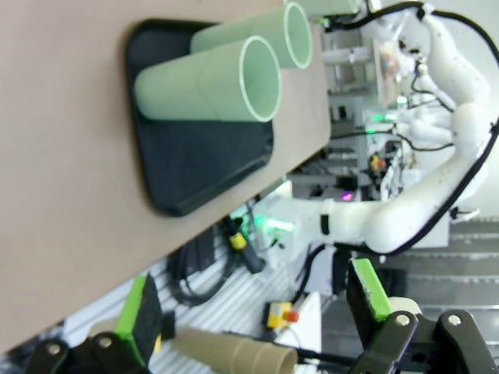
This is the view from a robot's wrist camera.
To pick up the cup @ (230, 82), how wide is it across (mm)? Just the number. 72
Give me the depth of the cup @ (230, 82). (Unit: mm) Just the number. 325
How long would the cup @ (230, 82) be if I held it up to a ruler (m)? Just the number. 0.170
